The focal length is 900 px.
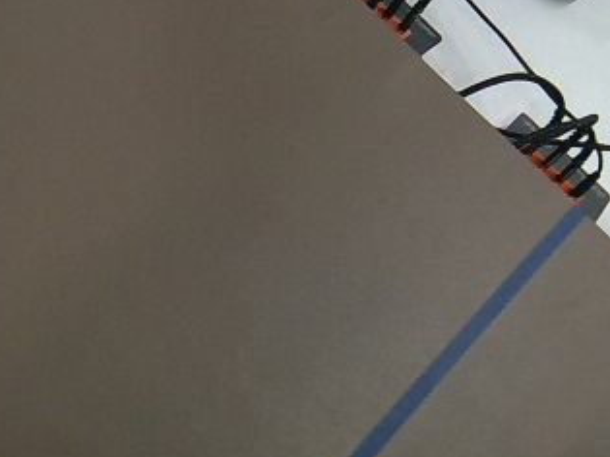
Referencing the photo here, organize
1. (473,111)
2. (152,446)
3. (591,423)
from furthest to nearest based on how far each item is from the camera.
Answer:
(473,111) > (591,423) > (152,446)

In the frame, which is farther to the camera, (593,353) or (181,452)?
(593,353)

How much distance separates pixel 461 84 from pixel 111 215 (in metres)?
0.34

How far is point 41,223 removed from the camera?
0.45 metres

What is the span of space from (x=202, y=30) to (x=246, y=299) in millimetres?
167

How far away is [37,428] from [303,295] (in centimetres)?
15.6

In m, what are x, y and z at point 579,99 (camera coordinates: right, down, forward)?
(0.218, -0.102, 0.748)

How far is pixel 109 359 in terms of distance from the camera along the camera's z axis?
0.43 metres

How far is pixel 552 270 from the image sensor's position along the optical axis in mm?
543

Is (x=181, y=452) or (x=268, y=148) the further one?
(x=268, y=148)

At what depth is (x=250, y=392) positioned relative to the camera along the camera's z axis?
450 millimetres

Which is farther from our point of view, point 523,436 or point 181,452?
point 523,436

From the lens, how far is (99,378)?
428mm

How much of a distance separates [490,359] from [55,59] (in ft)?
0.96

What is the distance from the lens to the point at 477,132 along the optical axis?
0.56 meters

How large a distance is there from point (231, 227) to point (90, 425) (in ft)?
0.43

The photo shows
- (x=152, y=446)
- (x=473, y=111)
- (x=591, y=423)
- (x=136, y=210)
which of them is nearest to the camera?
(x=152, y=446)

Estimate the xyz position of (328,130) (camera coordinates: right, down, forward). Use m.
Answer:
(0.013, -0.057, 0.530)

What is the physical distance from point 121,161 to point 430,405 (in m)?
0.21

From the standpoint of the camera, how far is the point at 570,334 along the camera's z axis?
0.53m

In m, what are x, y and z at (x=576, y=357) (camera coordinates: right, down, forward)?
(0.154, 0.074, 0.523)

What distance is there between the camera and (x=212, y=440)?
0.43m

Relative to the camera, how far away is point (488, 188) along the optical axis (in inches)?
21.69
